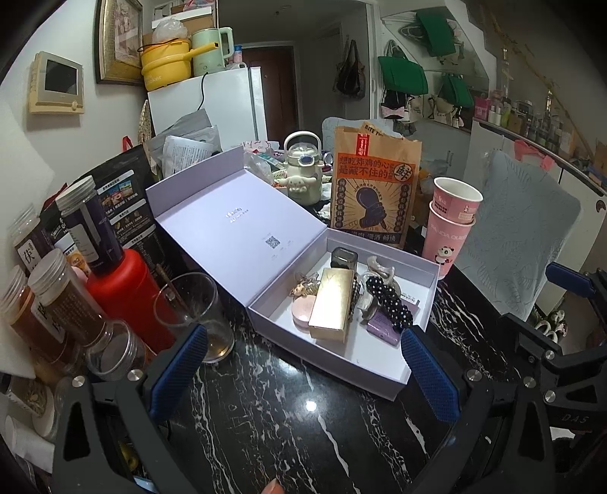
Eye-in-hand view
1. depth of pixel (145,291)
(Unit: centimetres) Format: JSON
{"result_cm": 25.2}
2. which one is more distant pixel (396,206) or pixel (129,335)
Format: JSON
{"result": "pixel (396,206)"}
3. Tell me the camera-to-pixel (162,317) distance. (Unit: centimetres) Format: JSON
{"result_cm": 24.6}
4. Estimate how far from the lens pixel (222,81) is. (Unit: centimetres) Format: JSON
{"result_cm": 73.5}
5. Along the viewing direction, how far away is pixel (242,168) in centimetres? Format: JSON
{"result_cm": 46.3}
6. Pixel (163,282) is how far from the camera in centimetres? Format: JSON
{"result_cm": 37.1}
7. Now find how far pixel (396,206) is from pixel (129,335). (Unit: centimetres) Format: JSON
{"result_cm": 45.3}
